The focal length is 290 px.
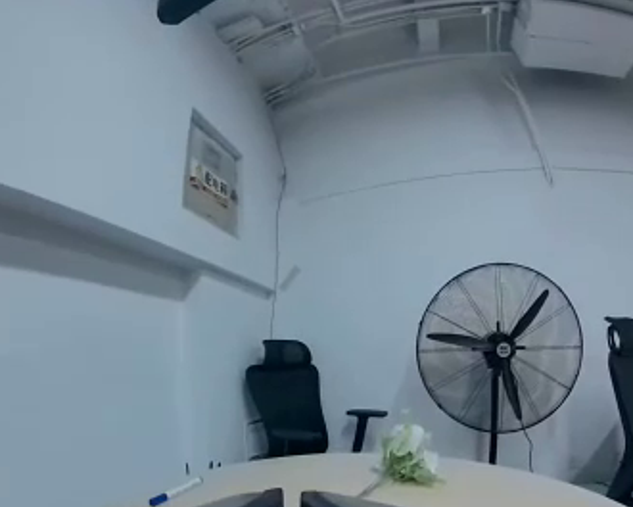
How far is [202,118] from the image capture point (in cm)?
147.1

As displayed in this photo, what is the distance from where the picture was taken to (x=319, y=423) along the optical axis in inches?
58.85

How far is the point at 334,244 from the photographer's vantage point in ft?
6.489

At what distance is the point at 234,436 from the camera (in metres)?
1.254

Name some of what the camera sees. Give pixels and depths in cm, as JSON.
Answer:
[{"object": "standing fan", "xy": [501, 346], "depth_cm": 115.8}]

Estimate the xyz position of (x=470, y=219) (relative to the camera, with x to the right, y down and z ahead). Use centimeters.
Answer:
(95.8, -24.6, 177.3)

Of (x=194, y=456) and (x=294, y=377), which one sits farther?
(x=294, y=377)

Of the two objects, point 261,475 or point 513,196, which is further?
point 513,196

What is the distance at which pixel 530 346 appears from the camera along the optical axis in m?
1.157

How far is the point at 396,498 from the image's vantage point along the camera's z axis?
43.3 cm

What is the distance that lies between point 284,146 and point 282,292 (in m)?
1.177

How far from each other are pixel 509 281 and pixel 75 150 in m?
1.774

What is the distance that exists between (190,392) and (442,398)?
121.1 cm

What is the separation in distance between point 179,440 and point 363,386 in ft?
3.610

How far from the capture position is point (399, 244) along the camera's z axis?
1.851 m

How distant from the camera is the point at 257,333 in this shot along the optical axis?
1.674 m

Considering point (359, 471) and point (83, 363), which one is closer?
point (359, 471)

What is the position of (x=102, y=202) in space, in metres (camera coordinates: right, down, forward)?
(-0.669, -0.201, 0.820)
